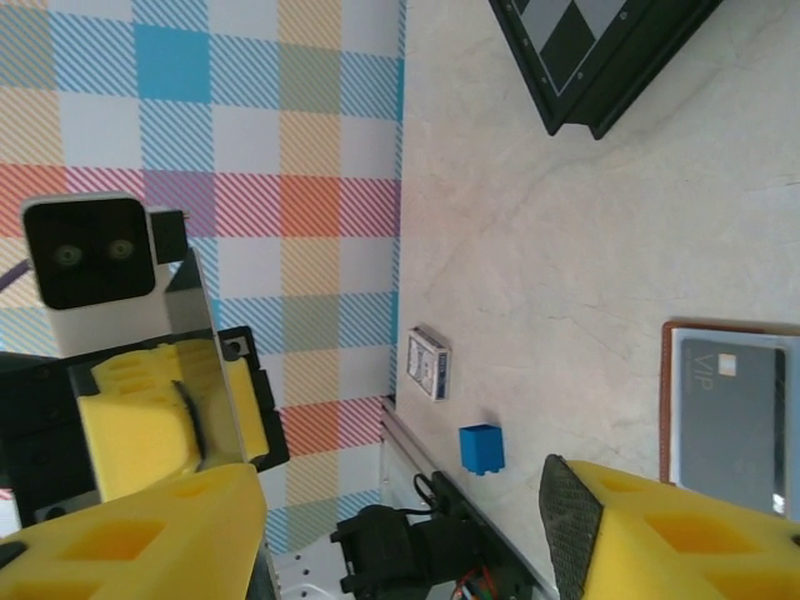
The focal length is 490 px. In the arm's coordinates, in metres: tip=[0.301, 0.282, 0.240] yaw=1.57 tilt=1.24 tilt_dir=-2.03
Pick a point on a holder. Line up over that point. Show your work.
Holder: pixel (668, 400)
Spot straight below the gripper: right of the image
Offset right in the image ≈ -0.131 m
Offset up in the image ≈ -0.033 m
Image right, in the arm's axes = (cos(yaw), sin(yaw)) = (cos(1.57), sin(1.57)) = (0.001, 1.000)
Image up, in the arm's axes = (-sin(yaw), cos(yaw)) = (-1.000, 0.001)
Move = offset right × image right + offset up × image up = -0.131 × (0.001, 1.000) + (-0.033) × (-1.000, 0.001) = (0.033, -0.131) m
Target = tip + move = (0.301, 0.282) + (0.033, -0.131) = (0.334, 0.151) m
Length of the move = √(0.033² + (-0.131)²) = 0.135 m
Already lined up (within 0.02 m)? 0.135 ≥ 0.02, so no
